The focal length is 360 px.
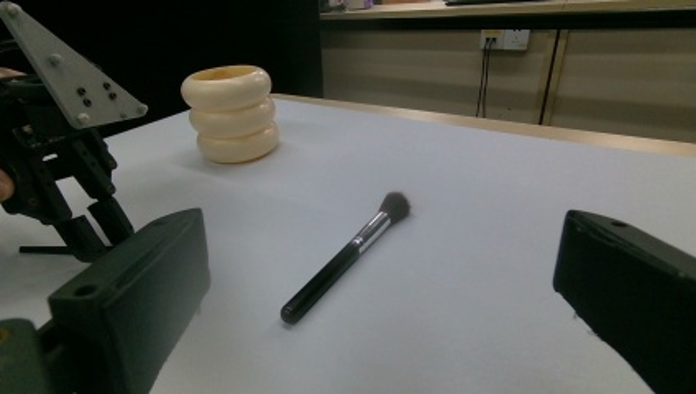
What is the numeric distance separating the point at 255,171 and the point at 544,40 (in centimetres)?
134.1

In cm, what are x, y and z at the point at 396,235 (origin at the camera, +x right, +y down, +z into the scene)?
(3.9, 3.1, 28.7)

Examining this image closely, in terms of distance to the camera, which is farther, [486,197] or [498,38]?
[498,38]

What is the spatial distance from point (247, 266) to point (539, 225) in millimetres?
231

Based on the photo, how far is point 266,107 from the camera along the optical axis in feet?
1.39

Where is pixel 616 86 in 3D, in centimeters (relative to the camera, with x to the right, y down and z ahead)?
(96.3, -39.5, 126.8)

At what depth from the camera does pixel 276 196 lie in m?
0.36

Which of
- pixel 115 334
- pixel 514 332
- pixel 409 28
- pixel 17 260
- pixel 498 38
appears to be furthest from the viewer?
pixel 498 38

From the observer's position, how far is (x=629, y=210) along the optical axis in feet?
0.95

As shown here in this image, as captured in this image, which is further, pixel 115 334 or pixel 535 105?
pixel 535 105

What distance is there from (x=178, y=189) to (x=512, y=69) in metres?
1.40

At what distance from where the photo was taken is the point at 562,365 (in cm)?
18.1

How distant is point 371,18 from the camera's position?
1.34 metres

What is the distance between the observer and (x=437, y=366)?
0.19 metres

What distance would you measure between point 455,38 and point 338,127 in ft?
3.85

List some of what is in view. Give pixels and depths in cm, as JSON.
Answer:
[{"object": "makeup brush", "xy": [348, 253], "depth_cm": 25.9}, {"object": "cream ringed cup", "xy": [232, 114], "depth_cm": 39.8}]

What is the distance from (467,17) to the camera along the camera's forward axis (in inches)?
43.14

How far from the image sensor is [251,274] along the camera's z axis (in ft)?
0.85
